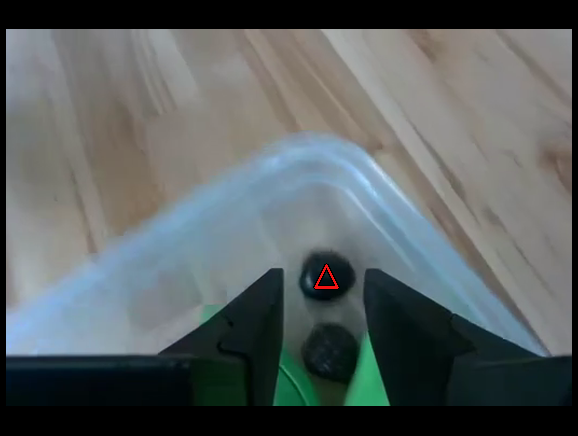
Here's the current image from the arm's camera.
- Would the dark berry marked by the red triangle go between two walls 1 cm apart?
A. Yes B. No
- B
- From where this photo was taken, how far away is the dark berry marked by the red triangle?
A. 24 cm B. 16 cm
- B
